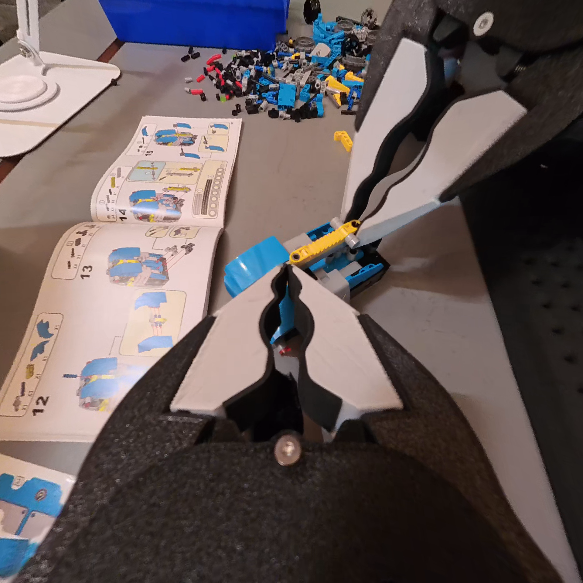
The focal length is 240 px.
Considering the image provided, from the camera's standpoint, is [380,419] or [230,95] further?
[230,95]

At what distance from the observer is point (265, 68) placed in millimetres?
373

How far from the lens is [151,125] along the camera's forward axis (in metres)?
0.312

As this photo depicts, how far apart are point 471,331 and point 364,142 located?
0.177 meters

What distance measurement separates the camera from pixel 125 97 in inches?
13.47

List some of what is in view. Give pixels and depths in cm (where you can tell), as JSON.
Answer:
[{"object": "blue bin", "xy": [202, 22], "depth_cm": 38.9}, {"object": "open instruction booklet", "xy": [132, 284], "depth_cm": 19.7}, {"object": "curved blue panel", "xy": [252, 265], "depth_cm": 16.6}, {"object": "white stand", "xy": [38, 79], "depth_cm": 33.1}, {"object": "bar", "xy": [325, 241], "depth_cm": 15.8}, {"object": "model", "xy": [315, 271]}]

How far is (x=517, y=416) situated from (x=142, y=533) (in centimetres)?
24.2

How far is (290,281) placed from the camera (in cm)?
12.5

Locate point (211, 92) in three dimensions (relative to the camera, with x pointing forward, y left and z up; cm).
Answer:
(35.8, 11.8, 29.2)

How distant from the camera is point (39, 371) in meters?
0.173

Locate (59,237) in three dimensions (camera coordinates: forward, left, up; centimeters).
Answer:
(23.3, 22.0, 5.2)

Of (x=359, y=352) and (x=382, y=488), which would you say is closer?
(x=382, y=488)

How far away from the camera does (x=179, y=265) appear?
20.5 centimetres

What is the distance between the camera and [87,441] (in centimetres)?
16.0

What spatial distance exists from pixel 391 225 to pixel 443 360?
0.408 feet

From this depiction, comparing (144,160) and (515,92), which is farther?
(144,160)

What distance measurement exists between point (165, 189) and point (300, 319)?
225 mm

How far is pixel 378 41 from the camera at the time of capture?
11.9cm
